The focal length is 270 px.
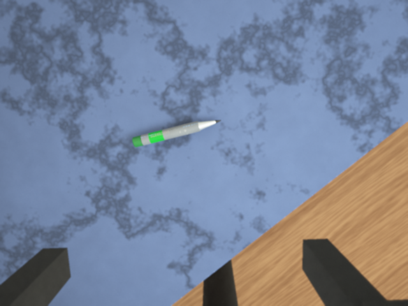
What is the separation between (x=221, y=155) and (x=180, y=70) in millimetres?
141

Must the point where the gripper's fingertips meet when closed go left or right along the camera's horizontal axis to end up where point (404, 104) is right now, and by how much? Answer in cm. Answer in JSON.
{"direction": "right", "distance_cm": 30.6}

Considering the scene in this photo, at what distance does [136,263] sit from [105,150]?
192mm

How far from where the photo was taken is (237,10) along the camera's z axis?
38.9cm

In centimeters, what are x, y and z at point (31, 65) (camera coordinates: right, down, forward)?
(-25.9, -13.0, 40.5)

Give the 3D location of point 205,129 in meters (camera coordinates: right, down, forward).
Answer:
(0.002, -0.037, 0.413)

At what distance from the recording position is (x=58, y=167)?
16.78 inches

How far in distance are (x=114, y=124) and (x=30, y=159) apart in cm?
14.6

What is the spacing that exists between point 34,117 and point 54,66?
8.5 centimetres

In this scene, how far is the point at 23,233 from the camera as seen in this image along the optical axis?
44.2 cm

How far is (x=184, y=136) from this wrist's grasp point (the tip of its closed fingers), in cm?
30.9

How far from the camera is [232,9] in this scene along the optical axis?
1.277ft

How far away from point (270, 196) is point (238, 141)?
10.1 centimetres

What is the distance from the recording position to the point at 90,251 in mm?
445

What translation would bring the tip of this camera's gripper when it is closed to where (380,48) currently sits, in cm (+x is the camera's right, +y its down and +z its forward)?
(26.4, -19.6, 27.7)

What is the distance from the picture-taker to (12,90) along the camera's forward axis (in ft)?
1.349

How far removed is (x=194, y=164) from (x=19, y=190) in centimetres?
28.4

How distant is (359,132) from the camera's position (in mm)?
410

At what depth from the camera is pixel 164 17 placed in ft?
1.287

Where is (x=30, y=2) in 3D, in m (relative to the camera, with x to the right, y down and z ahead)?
(-0.252, -0.219, 0.393)

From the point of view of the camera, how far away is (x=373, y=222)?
45.18 inches
